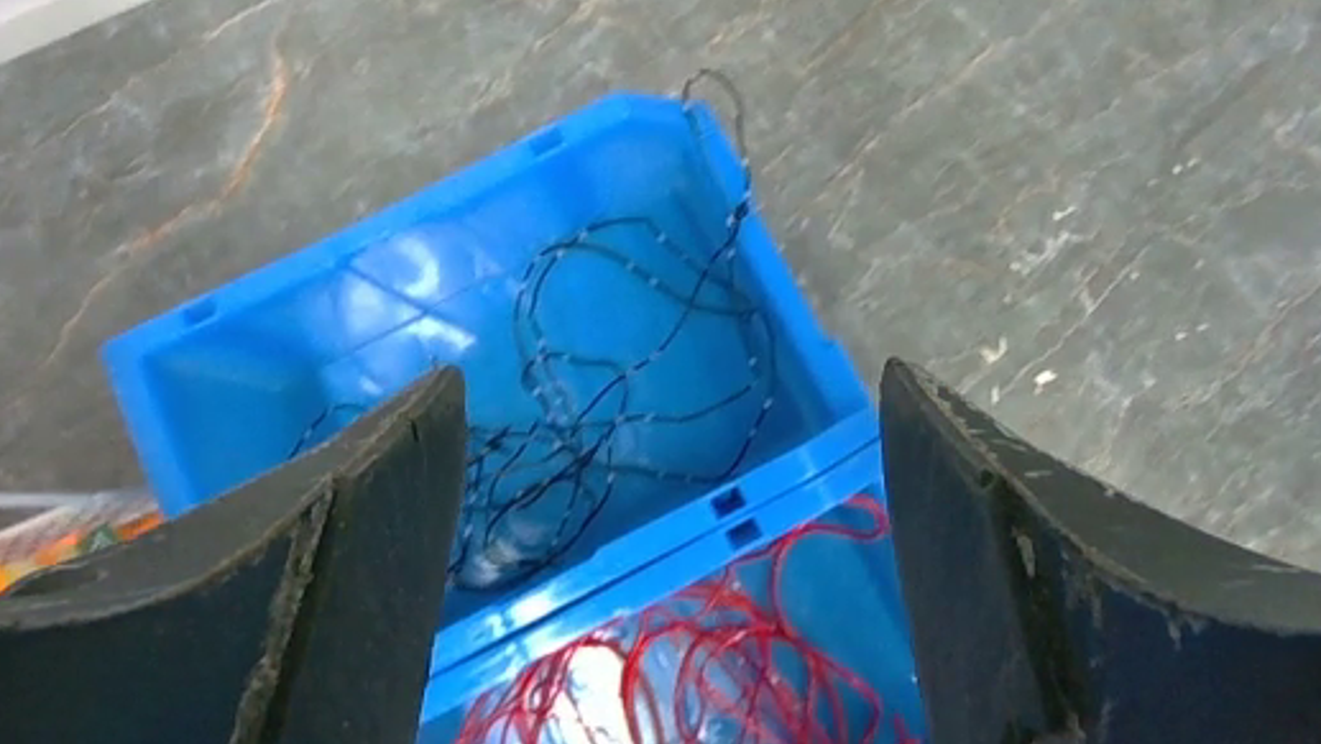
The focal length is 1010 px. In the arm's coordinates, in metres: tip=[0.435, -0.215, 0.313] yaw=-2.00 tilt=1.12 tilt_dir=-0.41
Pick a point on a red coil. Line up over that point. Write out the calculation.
Red coil: at (757, 706)
Where the gripper would land: (711, 473)
Gap right in the picture ~ 0.018 m
Gap up in the picture ~ -0.094 m
Picture right, in the arm's axes = (cos(yaw), sin(yaw)) = (cos(-2.00), sin(-2.00)) = (-0.416, -0.909)
Picture up, in the arm's axes = (-sin(yaw), cos(yaw)) = (0.909, -0.416)
Move = gap right * picture right + gap up * picture up = 0.018 * (-0.416, -0.909) + (-0.094) * (0.909, -0.416) = (-0.093, 0.023) m
Goal = tip + move = (0.435, -0.215) + (-0.093, 0.023) = (0.342, -0.192) m
Length of the move = sqrt((-0.093)**2 + 0.023**2) = 0.096 m
Already lined up (within 0.02 m)? 0.096 >= 0.02, so no
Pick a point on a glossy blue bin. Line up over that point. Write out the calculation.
Glossy blue bin: at (246, 374)
Where the gripper would land: (711, 473)
Gap right in the picture ~ -0.187 m
Gap up in the picture ~ 0.040 m
Picture right, in the arm's axes = (cos(yaw), sin(yaw)) = (cos(-2.00), sin(-2.00)) = (-0.416, -0.909)
Picture up, in the arm's axes = (-sin(yaw), cos(yaw)) = (0.909, -0.416)
Move = gap right * picture right + gap up * picture up = -0.187 * (-0.416, -0.909) + 0.040 * (0.909, -0.416) = (0.114, 0.153) m
Goal = tip + move = (0.435, -0.215) + (0.114, 0.153) = (0.549, -0.062) m
Length of the move = sqrt(0.114**2 + 0.153**2) = 0.191 m
Already lined up (within 0.02 m)? 0.191 >= 0.02, so no
